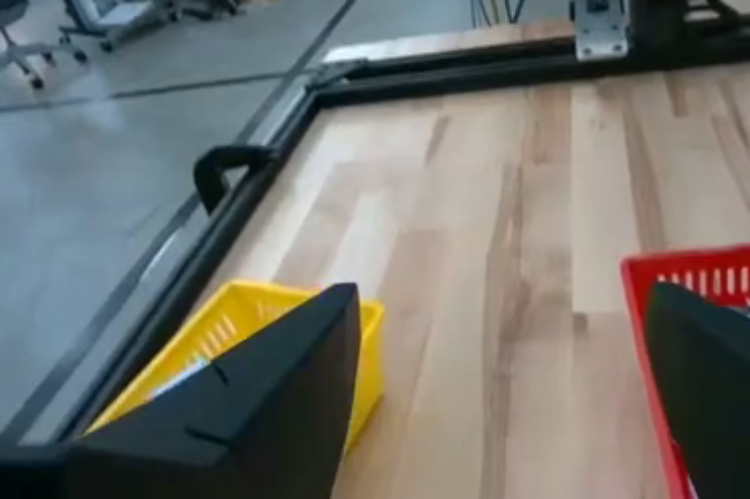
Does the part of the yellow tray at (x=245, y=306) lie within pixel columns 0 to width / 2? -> Yes.
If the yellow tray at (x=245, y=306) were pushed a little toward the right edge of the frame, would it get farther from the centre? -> No.
